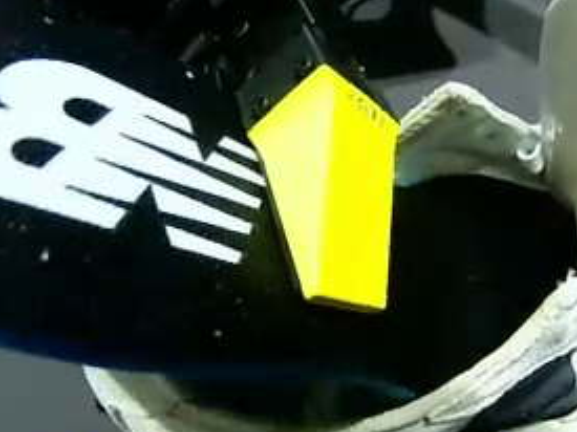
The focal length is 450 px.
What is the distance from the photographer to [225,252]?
0.204ft

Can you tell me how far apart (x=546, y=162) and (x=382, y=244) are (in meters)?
0.09

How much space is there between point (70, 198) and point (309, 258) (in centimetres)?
3.6

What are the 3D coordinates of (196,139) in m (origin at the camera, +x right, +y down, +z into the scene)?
(-0.015, -0.012, 0.069)

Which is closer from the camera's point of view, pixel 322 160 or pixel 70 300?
pixel 70 300

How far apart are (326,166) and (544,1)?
0.55 metres

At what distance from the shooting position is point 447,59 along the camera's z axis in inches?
13.60

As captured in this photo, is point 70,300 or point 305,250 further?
point 305,250

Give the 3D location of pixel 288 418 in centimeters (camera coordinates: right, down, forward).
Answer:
(-0.1, 4.9, 10.0)

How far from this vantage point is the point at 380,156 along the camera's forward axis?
7.9cm

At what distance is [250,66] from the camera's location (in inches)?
3.71

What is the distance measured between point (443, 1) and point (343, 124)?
450mm

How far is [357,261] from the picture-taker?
0.235 ft

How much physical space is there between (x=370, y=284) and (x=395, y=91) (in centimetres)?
27.5

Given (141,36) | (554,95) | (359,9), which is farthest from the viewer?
(359,9)

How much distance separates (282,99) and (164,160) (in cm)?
2.8

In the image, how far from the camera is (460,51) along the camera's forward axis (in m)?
0.35

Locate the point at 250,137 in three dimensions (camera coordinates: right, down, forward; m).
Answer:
(-0.007, -0.015, 0.081)

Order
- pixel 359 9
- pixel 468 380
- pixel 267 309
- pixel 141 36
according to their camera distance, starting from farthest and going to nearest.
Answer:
pixel 359 9
pixel 141 36
pixel 468 380
pixel 267 309

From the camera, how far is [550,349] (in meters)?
0.09

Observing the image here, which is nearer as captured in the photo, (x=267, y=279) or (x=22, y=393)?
(x=267, y=279)

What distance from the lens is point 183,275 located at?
0.06m

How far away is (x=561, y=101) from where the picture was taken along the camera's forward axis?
0.11 metres
